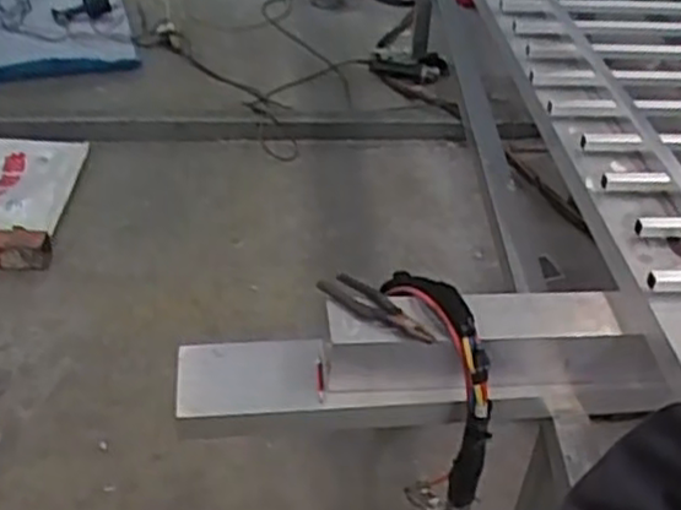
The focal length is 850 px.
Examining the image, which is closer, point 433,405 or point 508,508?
point 433,405

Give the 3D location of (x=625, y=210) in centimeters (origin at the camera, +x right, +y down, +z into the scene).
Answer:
(44.5, -7.0, 132.1)

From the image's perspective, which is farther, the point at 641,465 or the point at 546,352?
the point at 546,352

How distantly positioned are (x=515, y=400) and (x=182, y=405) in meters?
0.474

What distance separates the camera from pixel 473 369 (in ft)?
3.789

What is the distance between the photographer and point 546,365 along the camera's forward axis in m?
1.201

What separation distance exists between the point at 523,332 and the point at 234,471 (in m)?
0.781

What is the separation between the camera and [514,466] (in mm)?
1521

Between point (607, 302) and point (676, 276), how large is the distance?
0.109 m

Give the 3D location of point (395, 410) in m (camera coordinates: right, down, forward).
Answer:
(0.078, 0.219, 1.190)

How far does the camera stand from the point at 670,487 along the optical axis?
15.93 inches

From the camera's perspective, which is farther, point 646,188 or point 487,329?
point 646,188

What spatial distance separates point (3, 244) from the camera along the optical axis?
2.387 meters

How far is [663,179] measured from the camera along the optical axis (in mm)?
1428

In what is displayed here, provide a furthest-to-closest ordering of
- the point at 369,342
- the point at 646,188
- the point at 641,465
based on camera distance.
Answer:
the point at 646,188, the point at 369,342, the point at 641,465

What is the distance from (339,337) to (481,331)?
0.642 ft

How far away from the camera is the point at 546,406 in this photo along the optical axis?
48.27 inches

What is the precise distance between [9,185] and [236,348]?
1.769 meters

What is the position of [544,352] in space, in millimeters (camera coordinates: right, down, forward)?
(287, 138, 1188)

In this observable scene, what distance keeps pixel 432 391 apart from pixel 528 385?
14.1cm

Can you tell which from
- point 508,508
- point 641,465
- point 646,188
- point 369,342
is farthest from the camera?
point 508,508

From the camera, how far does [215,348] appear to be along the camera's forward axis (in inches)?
49.69

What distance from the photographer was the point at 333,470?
1.635m
